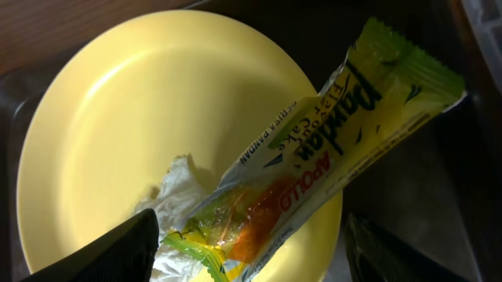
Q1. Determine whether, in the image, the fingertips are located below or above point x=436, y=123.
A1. The fingertips appear below point x=436, y=123 in the image.

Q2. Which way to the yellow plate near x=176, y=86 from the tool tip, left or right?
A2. With the gripper as reference, the yellow plate near x=176, y=86 sits to the left.

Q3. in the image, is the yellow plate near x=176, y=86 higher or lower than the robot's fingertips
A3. The yellow plate near x=176, y=86 is higher in the image.

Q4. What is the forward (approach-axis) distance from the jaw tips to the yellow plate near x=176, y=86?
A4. In the pointing direction, the distance still to close between the jaws and the yellow plate near x=176, y=86 is 8.5cm.

